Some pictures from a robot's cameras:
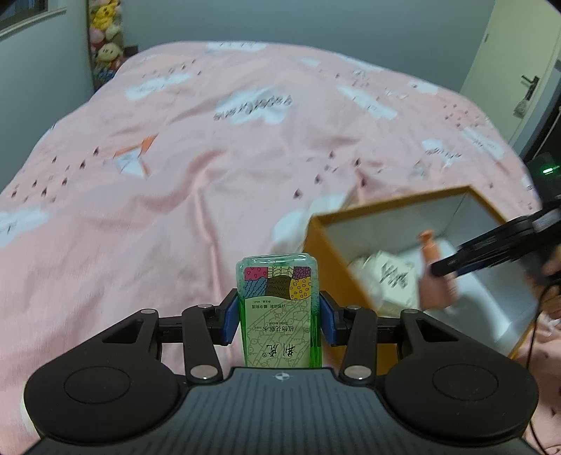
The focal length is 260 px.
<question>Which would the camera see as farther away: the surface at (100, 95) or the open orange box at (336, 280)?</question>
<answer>The surface at (100, 95) is farther.</answer>
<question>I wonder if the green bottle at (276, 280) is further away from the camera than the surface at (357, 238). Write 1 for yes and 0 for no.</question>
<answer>0</answer>
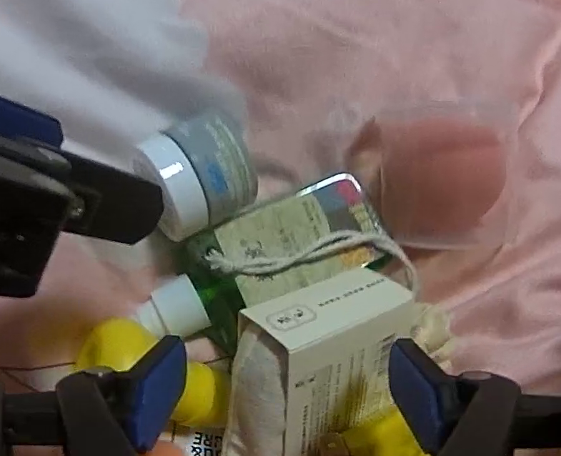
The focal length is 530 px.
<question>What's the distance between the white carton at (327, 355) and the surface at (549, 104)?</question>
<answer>It's about 192 mm.</answer>
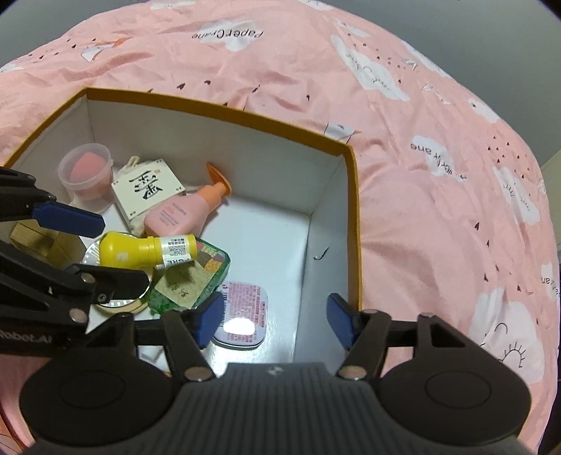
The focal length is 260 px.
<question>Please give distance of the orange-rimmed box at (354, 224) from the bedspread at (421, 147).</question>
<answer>Looks like 401 mm.</answer>
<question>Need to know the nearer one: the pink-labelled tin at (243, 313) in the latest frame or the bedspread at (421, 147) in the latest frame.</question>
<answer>The pink-labelled tin, it seems.</answer>
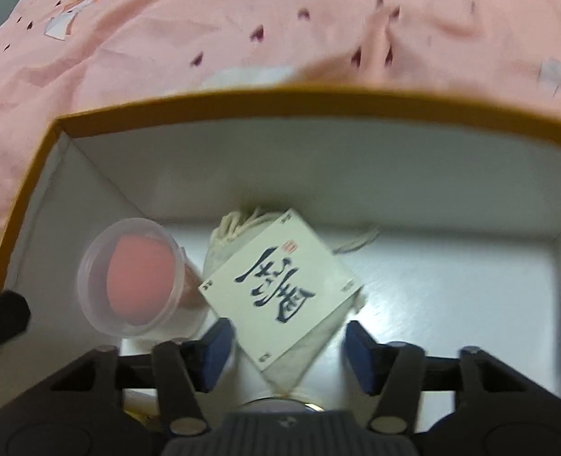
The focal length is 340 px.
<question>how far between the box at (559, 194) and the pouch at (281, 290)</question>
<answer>approx 160 mm</answer>
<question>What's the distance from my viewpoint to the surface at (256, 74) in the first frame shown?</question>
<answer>547 mm, roughly.</answer>
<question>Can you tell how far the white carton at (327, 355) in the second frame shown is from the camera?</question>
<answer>About 161 mm.</answer>
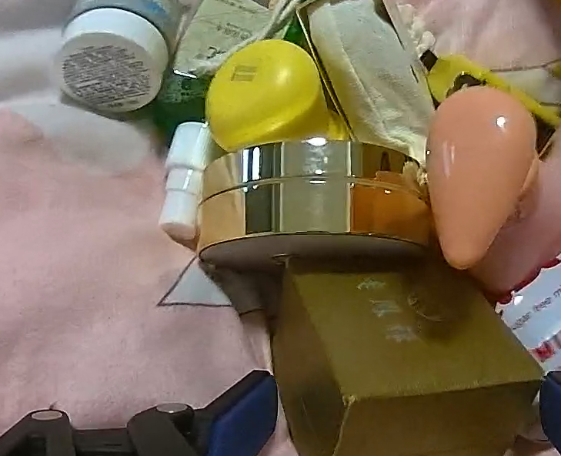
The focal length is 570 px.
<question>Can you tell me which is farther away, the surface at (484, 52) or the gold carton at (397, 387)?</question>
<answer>The farther one is the surface at (484, 52).</answer>
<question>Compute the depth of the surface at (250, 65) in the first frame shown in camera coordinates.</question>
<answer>Maybe 567 mm.</answer>
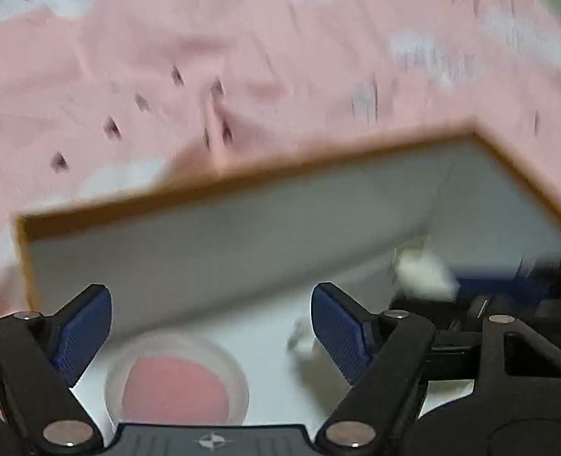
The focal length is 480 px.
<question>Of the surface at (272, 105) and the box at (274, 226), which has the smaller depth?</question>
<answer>It's the box at (274, 226).</answer>
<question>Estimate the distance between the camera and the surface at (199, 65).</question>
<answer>439 mm, roughly.</answer>
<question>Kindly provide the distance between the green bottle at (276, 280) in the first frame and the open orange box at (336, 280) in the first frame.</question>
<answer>Somewhere around 103 mm.</answer>
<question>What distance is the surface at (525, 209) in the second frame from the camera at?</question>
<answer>231 mm or so.</answer>
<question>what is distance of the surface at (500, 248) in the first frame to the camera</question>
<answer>I'd estimate 185 mm.</answer>
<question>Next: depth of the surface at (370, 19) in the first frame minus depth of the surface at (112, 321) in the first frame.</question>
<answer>1240 mm behind.</answer>
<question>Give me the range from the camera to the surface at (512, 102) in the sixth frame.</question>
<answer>591 mm, roughly.</answer>
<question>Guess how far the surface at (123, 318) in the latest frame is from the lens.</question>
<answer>Around 253 mm.</answer>
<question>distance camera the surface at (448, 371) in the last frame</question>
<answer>The surface at (448, 371) in the last frame sits about 97 mm away.</answer>
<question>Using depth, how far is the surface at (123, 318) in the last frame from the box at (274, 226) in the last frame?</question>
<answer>Somewhere around 98 mm.</answer>
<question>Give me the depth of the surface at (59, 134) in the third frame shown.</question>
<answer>Estimated at 186 mm.</answer>
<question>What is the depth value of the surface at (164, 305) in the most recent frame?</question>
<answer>The depth is 265 mm.</answer>
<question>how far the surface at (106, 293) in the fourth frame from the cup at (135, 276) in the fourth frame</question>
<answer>The distance is about 21 mm.</answer>
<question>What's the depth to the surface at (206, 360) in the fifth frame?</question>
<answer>The surface at (206, 360) in the fifth frame sits about 153 mm away.</answer>
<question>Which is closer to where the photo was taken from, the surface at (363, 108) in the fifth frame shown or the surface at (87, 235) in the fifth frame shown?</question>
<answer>That's the surface at (87, 235) in the fifth frame shown.</answer>
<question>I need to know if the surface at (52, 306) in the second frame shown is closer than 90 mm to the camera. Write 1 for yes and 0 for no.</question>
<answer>0</answer>
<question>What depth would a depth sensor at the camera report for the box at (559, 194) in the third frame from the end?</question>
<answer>I'd estimate 138 mm.</answer>
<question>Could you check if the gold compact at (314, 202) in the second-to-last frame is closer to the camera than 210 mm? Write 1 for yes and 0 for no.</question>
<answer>1</answer>
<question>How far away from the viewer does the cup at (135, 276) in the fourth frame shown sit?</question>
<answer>About 169 mm.</answer>
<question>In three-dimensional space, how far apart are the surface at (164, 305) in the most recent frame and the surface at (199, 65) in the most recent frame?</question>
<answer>roughly 266 mm</answer>
